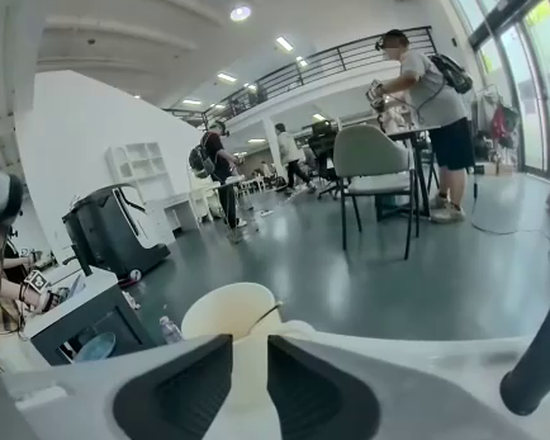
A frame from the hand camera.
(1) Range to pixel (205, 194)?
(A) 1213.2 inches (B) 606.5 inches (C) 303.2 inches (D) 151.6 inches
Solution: (D)
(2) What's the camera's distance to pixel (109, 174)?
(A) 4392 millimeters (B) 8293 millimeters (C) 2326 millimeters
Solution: (C)
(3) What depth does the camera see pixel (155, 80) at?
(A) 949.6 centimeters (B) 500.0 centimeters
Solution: (B)
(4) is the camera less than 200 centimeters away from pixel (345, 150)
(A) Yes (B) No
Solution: (A)
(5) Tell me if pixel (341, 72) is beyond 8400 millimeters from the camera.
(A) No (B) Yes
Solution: (A)
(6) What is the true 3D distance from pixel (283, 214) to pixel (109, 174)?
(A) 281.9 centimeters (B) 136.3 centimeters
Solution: (A)
